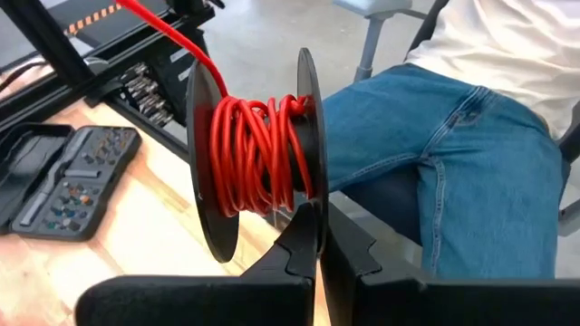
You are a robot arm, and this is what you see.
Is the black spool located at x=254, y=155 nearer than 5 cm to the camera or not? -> no
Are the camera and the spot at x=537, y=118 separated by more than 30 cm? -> yes
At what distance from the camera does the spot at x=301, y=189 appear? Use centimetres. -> I'd estimate 10.8 cm.
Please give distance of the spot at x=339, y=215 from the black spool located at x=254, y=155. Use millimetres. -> Best guess: 37 mm.
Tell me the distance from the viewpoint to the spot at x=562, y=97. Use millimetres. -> Estimated at 581 mm.
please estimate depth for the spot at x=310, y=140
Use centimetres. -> Roughly 10.4 cm from the viewpoint.
